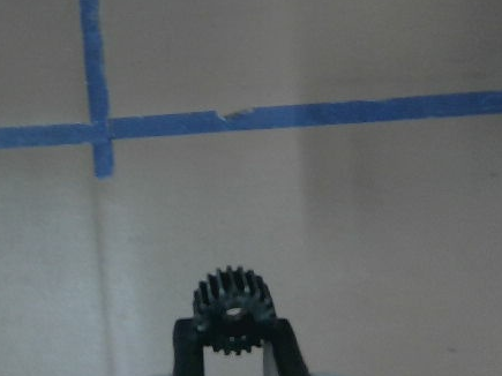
To grasp the gear seen at [232, 302], the gripper must open about 0.022 meters.
Seen from the camera, the gear seen at [232, 302] lies at a depth of 0.149 meters.
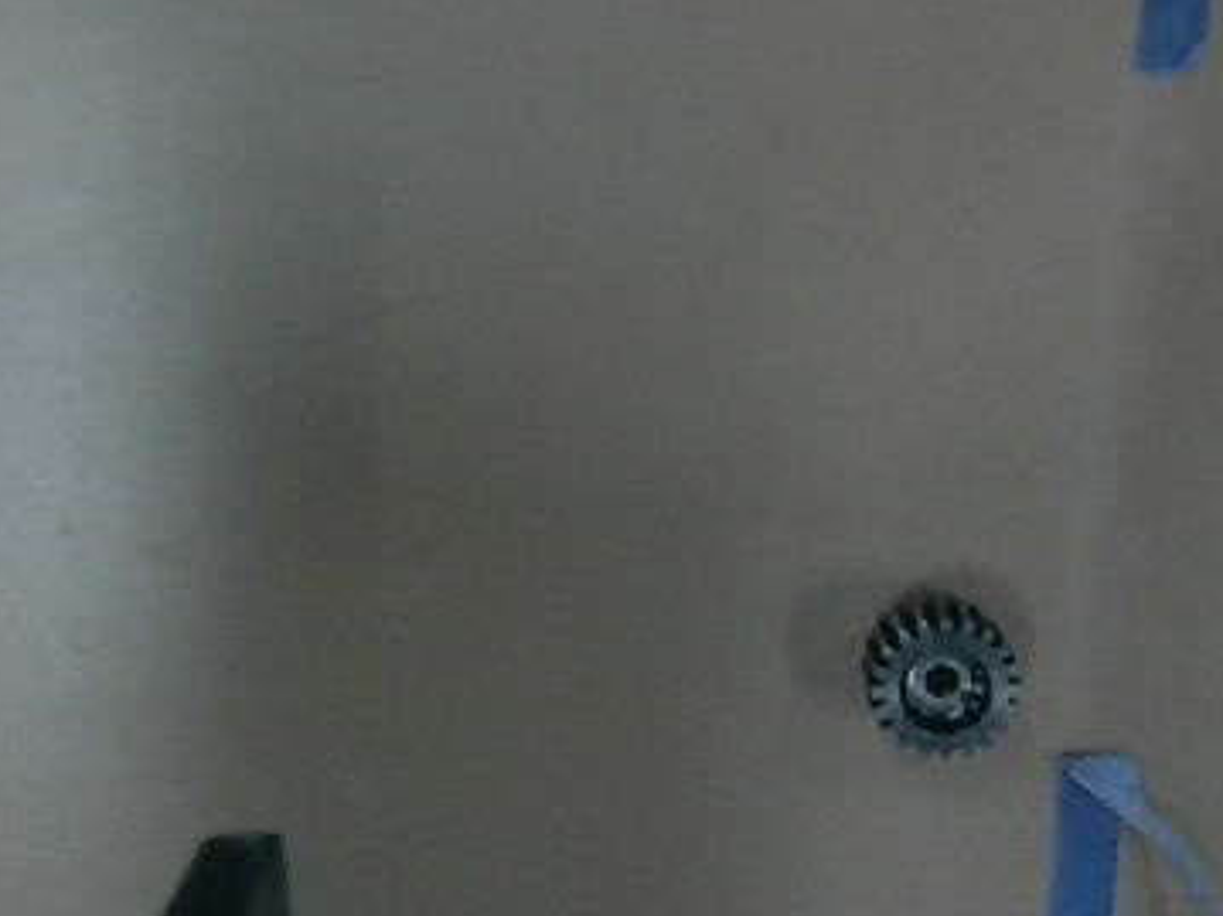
Seen from the camera, the gear seen at [941, 665] lies at a depth of 0.232 meters.
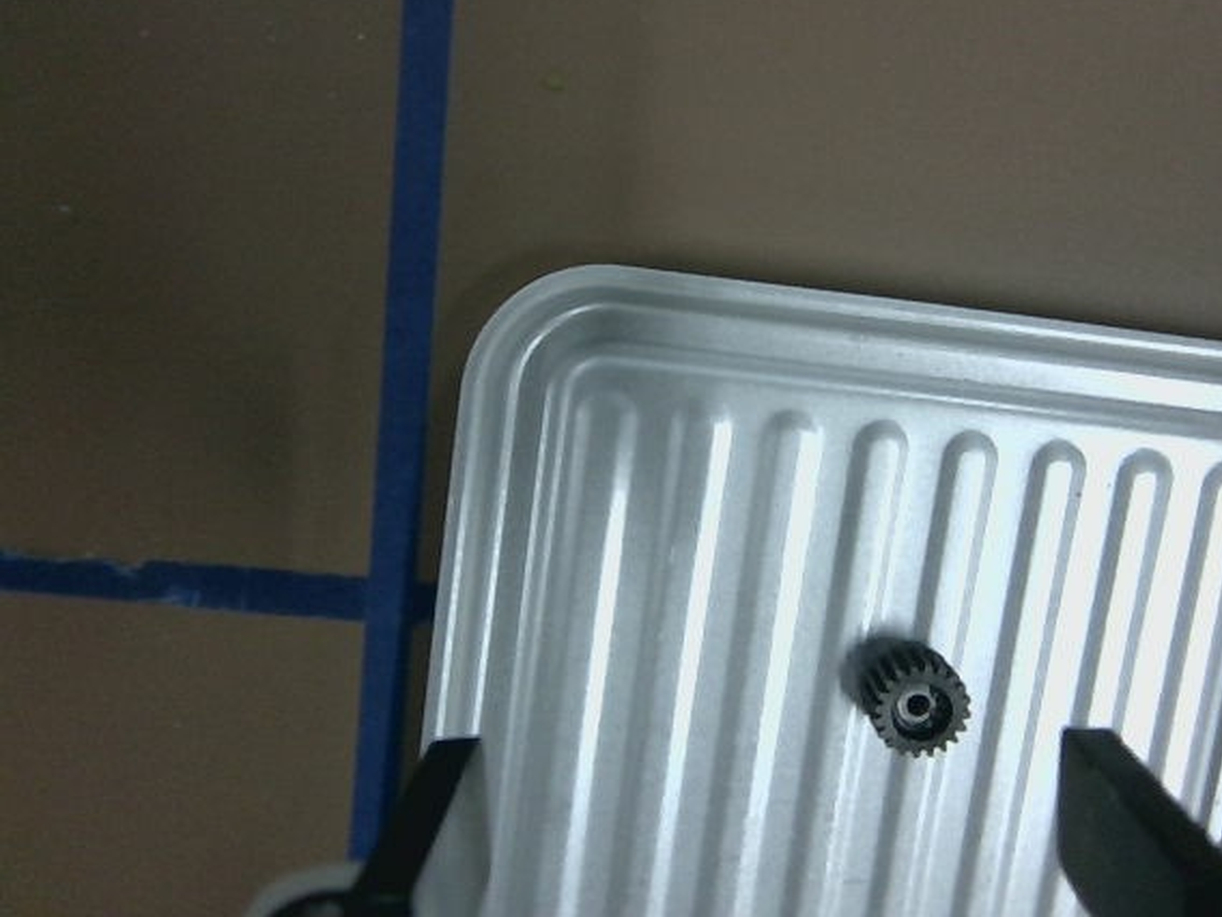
Seen from the camera, the gear seen at [915, 696] lies at a depth of 0.222 meters.
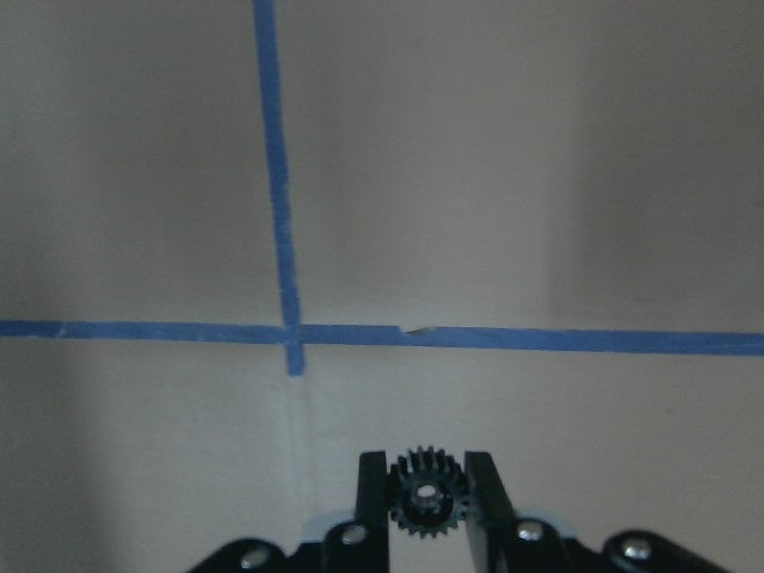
Seen from the camera, the gear seen at [427, 484] lies at a depth of 0.141 meters.
